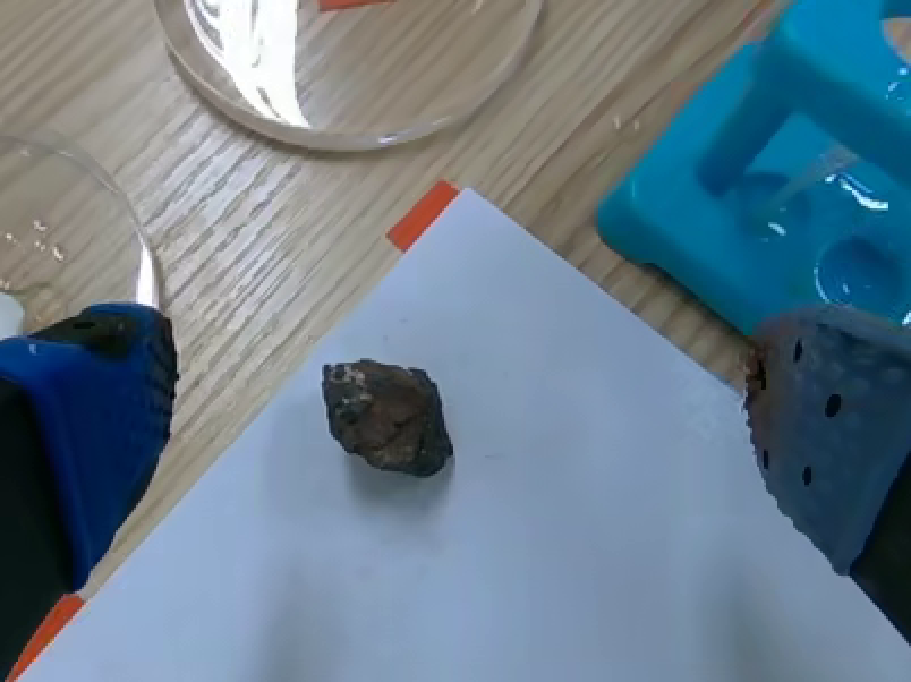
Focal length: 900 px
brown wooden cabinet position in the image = not visible
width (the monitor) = not in this picture
small dark brown mineral (x, y) = (386, 415)
